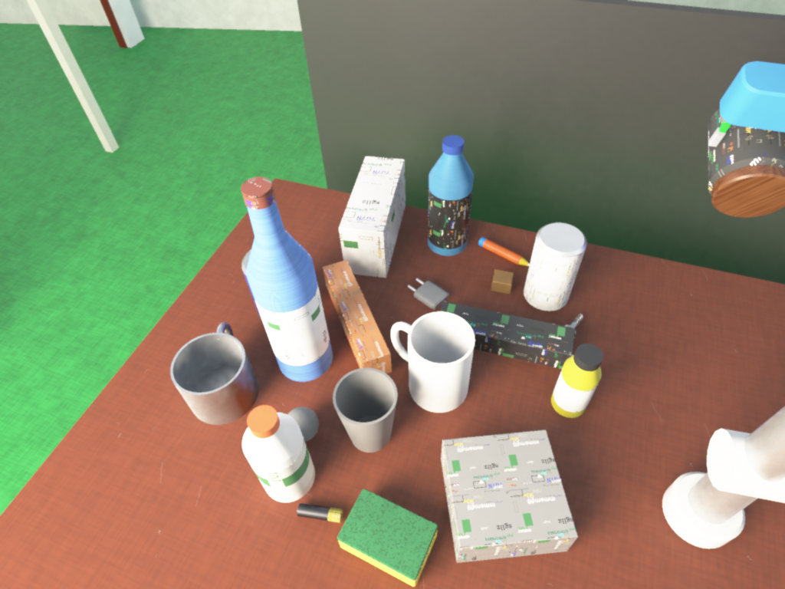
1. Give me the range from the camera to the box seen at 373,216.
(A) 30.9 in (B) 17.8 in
A
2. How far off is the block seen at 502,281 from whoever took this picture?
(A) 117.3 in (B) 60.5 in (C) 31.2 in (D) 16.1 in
C
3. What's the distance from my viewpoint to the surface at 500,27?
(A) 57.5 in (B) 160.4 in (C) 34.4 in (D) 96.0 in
C
